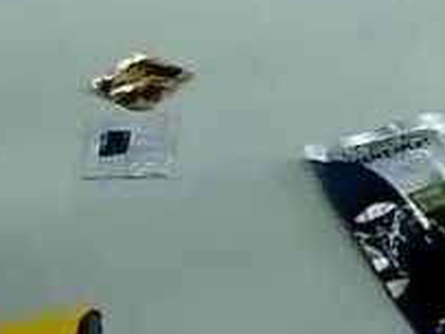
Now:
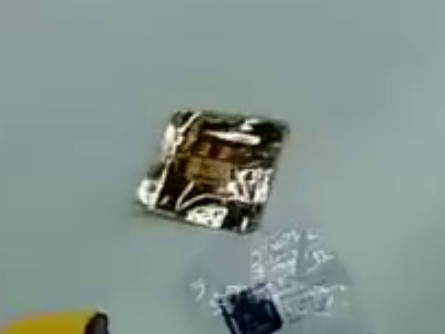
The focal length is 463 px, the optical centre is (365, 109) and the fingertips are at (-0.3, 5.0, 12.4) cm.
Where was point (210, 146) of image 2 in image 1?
[143, 67]
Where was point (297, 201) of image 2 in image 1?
[177, 109]
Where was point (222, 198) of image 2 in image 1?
[135, 91]
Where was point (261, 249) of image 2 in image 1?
[142, 120]
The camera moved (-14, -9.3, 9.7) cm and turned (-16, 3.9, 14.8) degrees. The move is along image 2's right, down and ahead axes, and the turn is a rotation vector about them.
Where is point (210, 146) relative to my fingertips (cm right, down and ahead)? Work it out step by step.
In image 1: (143, 67)
Lens distortion: significant, but it mostly cancels in the depth
Without the rotation = (143, 67) rotated by (16, -3.9, -14.8) degrees = (69, -3)
Shift in y = -3 - 146 = -149 px
Pixels from centre = -3 - 109 = -112 px
Depth = (focal length × move down - pixels from centre × move ahead) / shift = (463 × (-9.3) - (-112) × 9.7) / (-149) = (-4305.9 - (-1086.4)) / (-149) = -3219.5 / (-149) = 21.6 cm
Right of the camera ≈ -7.5 cm
Down from the camera ≈ 1.8 cm
From the fingertips = (right, down, depth) - fingertips = (-7.5, 1.8, 21.6) - (-0.3, 5.0, 12.4) = (-7.2, -3.2, 9.2) cm
Between the fingers? no
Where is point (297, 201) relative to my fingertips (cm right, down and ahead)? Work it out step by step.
In image 1: (177, 109)
Lens distortion: too large to triangulate
Depth by eye ≈ 20.9 cm
Right of the camera = (x - centre x) × depth / focal length = (297 - 365) × 20.9 / 463 = -3.1 cm
Down from the camera = (y - centre y) × depth / focal length = (201 - 109) × 20.9 / 463 = 4.2 cm
From the fingertips = (right, down, depth) - fingertips = (-3.1, 4.2, 20.9) - (-0.3, 5.0, 12.4) = (-2.8, -0.8, 8.5) cm
Between the fingers? no
